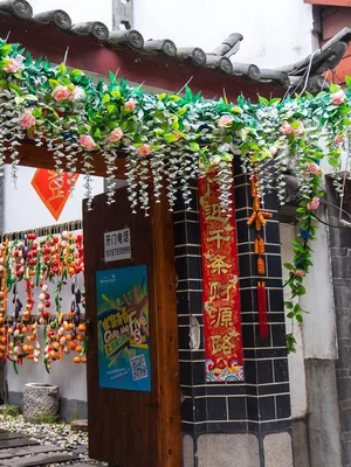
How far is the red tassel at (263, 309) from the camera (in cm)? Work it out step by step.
Endpoints: (261, 280), (264, 337)
Actual span ≈ 34.9 cm
Apparent span = √((264 - 261)² + (337 - 280)²) = 57 px
Focal length ≈ 650 px
Distance from the camera = focal length · actual span / apparent span = 650 · 34.9 / 57 = 398.0 cm
